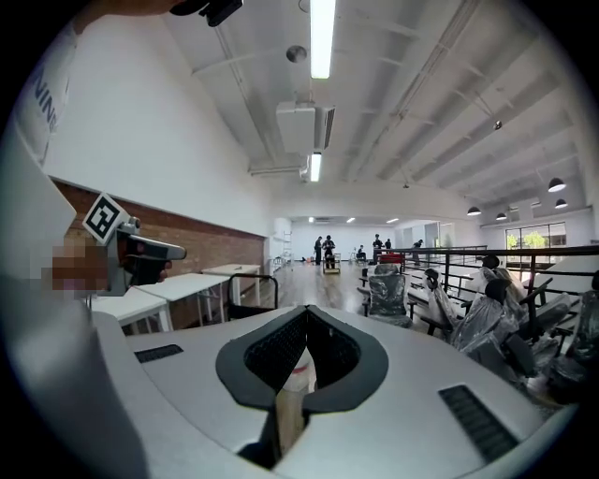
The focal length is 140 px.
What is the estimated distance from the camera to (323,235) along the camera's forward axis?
6014 mm

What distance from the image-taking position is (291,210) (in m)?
4.688

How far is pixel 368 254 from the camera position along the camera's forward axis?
569.4 cm

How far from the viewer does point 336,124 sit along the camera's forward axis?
7.568 feet

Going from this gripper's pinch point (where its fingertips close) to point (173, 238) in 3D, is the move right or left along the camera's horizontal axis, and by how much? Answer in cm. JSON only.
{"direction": "left", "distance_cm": 144.0}

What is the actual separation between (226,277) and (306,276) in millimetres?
3894

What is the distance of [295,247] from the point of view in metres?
5.910

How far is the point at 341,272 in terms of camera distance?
5.700 metres

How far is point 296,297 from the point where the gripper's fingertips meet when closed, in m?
3.113

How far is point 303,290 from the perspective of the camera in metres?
3.472

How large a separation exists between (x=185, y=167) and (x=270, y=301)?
8.470 feet

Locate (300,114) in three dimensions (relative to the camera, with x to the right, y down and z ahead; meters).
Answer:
(-0.043, -1.590, 1.468)

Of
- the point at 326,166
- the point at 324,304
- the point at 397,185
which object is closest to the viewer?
the point at 324,304

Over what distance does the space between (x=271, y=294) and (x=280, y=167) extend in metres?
2.895

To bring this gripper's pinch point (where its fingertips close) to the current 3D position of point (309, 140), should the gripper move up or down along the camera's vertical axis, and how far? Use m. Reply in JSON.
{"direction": "up", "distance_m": 1.607}

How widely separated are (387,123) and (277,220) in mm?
4584

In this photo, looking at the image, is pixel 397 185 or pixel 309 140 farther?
pixel 397 185

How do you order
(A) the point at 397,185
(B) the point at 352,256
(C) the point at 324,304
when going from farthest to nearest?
1. (B) the point at 352,256
2. (A) the point at 397,185
3. (C) the point at 324,304

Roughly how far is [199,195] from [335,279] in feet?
14.271

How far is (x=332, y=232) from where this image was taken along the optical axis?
5923 mm

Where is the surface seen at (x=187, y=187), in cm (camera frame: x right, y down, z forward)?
(-130.7, -57.6, 127.4)

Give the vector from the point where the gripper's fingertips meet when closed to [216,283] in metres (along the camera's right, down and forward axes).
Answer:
(-0.838, 0.383, 1.100)

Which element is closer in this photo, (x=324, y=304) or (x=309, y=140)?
(x=309, y=140)

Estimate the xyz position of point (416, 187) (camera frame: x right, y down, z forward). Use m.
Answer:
(4.294, -1.959, 4.392)

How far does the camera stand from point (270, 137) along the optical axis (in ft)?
8.260

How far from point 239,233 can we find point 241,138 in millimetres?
1913

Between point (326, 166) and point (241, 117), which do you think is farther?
point (326, 166)
